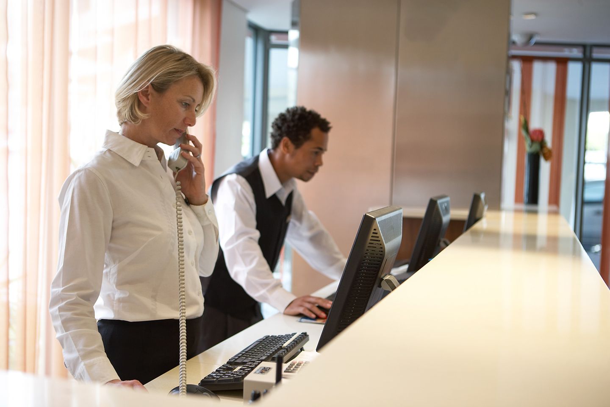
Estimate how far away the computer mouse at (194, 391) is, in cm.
119.8
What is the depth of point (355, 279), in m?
1.293
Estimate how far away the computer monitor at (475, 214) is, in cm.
290.6
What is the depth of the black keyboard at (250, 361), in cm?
136.9
